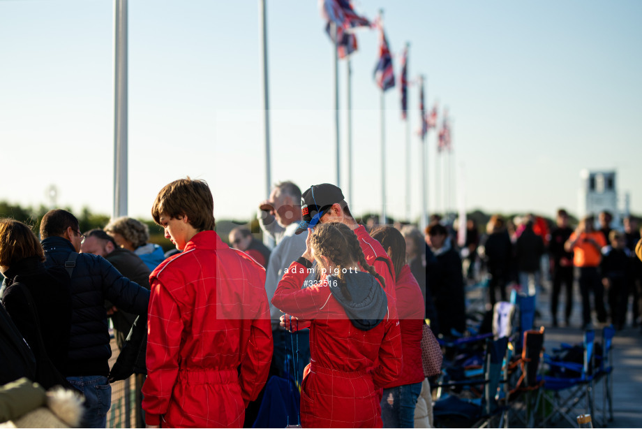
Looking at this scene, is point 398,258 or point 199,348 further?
point 398,258

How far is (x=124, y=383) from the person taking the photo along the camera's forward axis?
4512mm

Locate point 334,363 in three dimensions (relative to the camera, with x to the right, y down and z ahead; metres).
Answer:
(0.07, 0.73, 2.84)

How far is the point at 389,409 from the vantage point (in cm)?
348

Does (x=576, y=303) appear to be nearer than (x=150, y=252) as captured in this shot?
No

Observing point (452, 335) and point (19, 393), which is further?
point (452, 335)

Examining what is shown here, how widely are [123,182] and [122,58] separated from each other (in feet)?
4.49

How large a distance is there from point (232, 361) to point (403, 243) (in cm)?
144

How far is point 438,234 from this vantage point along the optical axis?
7465mm

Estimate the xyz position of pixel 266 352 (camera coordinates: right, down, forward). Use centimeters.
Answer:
(-26, 66, 277)

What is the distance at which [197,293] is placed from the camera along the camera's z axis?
2.52 m

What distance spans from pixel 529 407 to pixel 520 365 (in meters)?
0.39

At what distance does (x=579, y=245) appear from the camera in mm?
10852

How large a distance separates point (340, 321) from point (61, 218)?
1.75m

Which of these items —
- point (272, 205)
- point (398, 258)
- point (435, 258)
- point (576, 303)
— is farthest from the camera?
point (576, 303)

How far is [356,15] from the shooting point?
43.6 feet

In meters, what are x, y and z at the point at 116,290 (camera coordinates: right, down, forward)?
(-1.16, 0.43, 3.25)

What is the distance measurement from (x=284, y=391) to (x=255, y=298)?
34.5 inches

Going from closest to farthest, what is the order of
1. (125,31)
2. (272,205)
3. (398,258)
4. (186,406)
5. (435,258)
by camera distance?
(186,406), (398,258), (272,205), (125,31), (435,258)

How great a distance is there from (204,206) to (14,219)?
1162 millimetres

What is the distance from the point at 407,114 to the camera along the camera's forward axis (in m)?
21.7

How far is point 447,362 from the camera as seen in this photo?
21.3 feet

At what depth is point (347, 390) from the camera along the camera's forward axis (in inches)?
111
